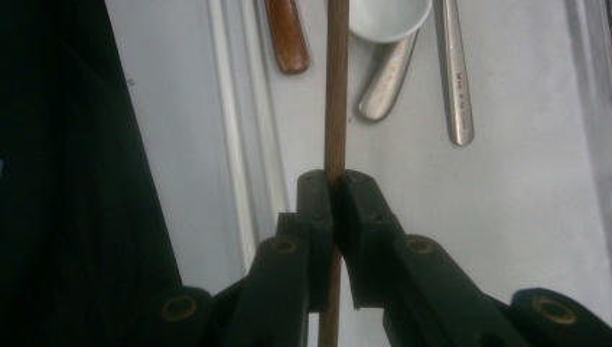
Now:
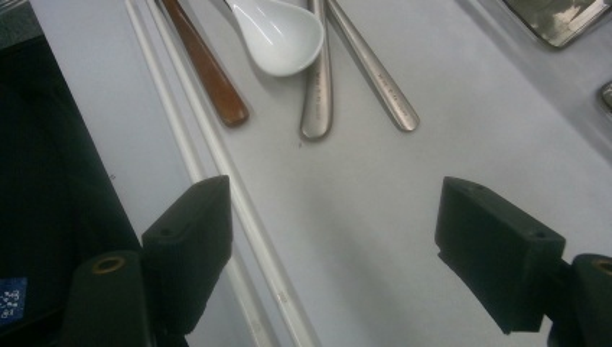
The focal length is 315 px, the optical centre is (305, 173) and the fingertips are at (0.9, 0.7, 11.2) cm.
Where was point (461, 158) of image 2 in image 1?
[490, 187]
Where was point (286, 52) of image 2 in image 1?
[377, 12]
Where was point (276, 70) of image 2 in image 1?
[359, 27]
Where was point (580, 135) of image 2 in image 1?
[598, 201]
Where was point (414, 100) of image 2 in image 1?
[478, 114]
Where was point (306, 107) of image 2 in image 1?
[372, 81]
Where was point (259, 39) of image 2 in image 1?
out of view
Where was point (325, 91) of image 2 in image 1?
[398, 72]
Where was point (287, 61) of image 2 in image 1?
[374, 22]
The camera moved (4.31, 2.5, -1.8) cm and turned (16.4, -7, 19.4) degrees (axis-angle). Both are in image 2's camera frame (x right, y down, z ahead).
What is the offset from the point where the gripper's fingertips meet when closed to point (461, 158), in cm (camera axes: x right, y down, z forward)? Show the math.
In image 1: (490, 187)
Lens distortion: small
Corrected for the turn = (490, 187) rotated by (-16.4, 7, -19.4) degrees = (561, 206)
Disparity in x = 561 − 461 = 100 px
Pixels from centre = 561 − 305 = 256 px
Depth = (focal length × move right − pixels from centre × move ahead) / disparity = (315 × 4.31 − 256 × (-1.8)) / 100 = (1357.65 − (-460.8)) / 100 = 1818.45 / 100 = 18.2 cm
Right of the camera = (x − centre x) × depth / focal length = (461 − 305) × 18.2 / 315 = 9.0 cm
Down from the camera = (y − centre y) × depth / focal length = (158 − 173) × 18.2 / 315 = -0.9 cm
Offset = (right, down, depth) − fingertips = (9.0, -0.9, 18.2) − (0.9, 0.7, 11.2) = (8.1, -1.6, 7.0) cm
Between the fingers? no
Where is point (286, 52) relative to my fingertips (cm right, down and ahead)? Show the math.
In image 1: (377, 12)
Lens distortion: small
Corrected for the turn = (377, 12) rotated by (-16.4, 7, -19.4) degrees = (369, 91)
Disparity in x = 369 − 286 = 83 px
Pixels from centre = 369 − 305 = 64 px
Depth = (focal length × move right − pixels from centre × move ahead) / disparity = (315 × 4.31 − 64 × (-1.8)) / 83 = (1357.65 − (-115.2)) / 83 = 1472.85 / 83 = 17.7 cm
Right of the camera = (x − centre x) × depth / focal length = (286 − 305) × 17.7 / 315 = -1.1 cm
Down from the camera = (y − centre y) × depth / focal length = (52 − 173) × 17.7 / 315 = -6.8 cm
Offset = (right, down, depth) − fingertips = (-1.1, -6.8, 17.7) − (0.9, 0.7, 11.2) = (-2.0, -7.5, 6.5) cm
Between the fingers? no
